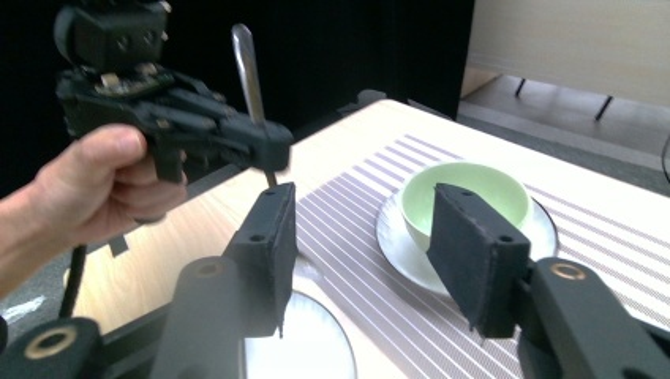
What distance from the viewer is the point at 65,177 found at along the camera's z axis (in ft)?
0.66

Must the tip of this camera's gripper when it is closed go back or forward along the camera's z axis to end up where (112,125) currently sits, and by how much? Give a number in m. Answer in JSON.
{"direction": "forward", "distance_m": 0.074}

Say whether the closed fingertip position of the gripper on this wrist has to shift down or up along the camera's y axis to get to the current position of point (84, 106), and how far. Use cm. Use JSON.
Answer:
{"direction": "up", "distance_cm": 5.0}

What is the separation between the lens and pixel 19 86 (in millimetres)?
911

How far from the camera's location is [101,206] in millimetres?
246

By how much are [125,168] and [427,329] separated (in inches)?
10.94

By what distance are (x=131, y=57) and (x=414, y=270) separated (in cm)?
30.1

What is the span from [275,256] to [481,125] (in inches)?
72.81

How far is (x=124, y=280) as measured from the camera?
42.6 centimetres

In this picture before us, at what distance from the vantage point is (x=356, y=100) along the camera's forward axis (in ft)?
5.91

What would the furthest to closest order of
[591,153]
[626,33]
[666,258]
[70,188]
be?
[591,153], [626,33], [666,258], [70,188]

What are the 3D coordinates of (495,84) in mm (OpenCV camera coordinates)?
(953, -614, 2023)

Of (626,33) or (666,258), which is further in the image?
(626,33)

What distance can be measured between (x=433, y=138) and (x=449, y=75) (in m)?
1.01

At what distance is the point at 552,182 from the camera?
430 millimetres

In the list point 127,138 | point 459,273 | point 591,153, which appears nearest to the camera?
point 459,273

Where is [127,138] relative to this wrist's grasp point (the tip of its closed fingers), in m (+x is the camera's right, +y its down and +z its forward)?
(-0.118, -0.033, 0.067)

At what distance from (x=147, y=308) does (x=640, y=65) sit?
1611 mm

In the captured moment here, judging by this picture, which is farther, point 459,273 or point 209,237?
point 209,237

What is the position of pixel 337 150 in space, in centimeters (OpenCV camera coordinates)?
(0.5, -6.2, 56.8)

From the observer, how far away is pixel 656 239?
346 mm

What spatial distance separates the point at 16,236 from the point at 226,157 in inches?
6.24

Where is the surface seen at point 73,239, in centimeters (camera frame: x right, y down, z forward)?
(-18.6, 3.7, 24.3)

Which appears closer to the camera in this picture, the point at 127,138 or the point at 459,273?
the point at 459,273

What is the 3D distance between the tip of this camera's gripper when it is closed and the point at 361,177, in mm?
392

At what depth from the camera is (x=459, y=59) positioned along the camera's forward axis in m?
1.35

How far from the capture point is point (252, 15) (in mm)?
1234
